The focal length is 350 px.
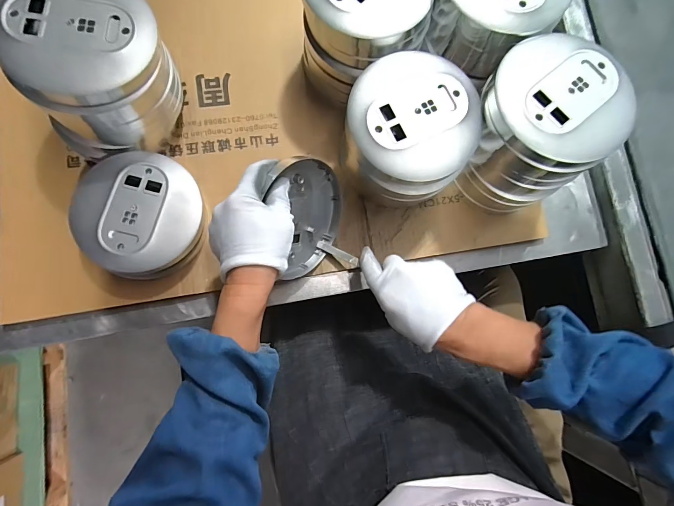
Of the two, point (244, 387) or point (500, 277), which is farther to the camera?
point (500, 277)

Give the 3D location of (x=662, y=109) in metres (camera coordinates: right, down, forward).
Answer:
(0.429, -0.188, 0.458)

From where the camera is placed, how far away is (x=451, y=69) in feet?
1.134

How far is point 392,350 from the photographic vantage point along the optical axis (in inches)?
20.52

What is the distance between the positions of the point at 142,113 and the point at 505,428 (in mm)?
545

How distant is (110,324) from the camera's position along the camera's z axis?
0.403 meters

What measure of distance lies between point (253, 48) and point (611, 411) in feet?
1.768

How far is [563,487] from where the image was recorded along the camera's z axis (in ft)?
1.402

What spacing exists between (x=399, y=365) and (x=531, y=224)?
10.34 inches

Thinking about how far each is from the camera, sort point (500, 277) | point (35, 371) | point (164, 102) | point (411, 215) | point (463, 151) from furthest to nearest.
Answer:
point (35, 371) → point (500, 277) → point (411, 215) → point (164, 102) → point (463, 151)

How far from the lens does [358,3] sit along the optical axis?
0.331 meters

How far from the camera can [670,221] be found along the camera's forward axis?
446mm

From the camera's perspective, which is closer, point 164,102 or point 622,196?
point 164,102

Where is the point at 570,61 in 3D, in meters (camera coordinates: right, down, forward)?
(0.215, -0.176, 0.321)

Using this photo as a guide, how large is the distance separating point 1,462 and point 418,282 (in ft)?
3.551

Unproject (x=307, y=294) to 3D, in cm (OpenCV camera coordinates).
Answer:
(-3.7, 5.3, 43.7)

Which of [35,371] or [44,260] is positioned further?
[35,371]

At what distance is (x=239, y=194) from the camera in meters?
0.307

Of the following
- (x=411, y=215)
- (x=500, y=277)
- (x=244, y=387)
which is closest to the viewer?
(x=244, y=387)

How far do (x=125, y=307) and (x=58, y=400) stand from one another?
0.851 metres

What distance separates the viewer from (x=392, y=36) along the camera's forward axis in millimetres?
346

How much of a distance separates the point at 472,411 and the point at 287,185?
34.7 centimetres

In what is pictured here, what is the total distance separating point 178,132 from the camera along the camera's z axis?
1.422 ft
